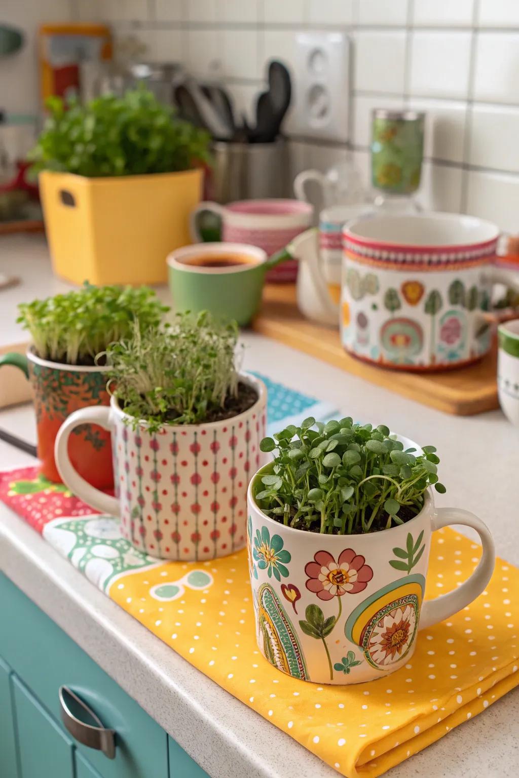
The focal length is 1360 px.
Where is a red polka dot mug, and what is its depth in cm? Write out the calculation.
Location: (174, 478)
Edges: (59, 471), (247, 484)
Size in pixels = sqrt((247 - 59)^2 + (484 - 471)^2) = 188 px
Real size: about 11.4 cm
Depth = focal length * real size / size in pixels = 1360 * 11.4 / 188 = 82.5 cm
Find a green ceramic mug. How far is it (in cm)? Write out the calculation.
Location: (220, 278)
Edges: (169, 280), (287, 258)
Size in pixels = sqrt((287 - 169)^2 + (280 - 258)^2) = 120 px
Real size: about 10.6 cm
Depth = focal length * real size / size in pixels = 1360 * 10.6 / 120 = 120.1 cm
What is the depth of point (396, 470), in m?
0.722
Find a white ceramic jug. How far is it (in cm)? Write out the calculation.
Location: (312, 280)
Edges: (301, 233), (323, 323)
Size in pixels = sqrt((323 - 301)^2 + (323 - 233)^2) = 93 px
Real size: about 8.2 cm
Depth = focal length * real size / size in pixels = 1360 * 8.2 / 93 = 119.9 cm
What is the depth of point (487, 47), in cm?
119.0
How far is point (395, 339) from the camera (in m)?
1.069
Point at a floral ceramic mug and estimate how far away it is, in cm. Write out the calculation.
Location: (350, 592)
Edges: (254, 608), (492, 566)
Size in pixels = sqrt((492 - 254)^2 + (608 - 566)^2) = 242 px
Real size: about 13.0 cm
Depth = focal length * real size / size in pixels = 1360 * 13.0 / 242 = 73.1 cm
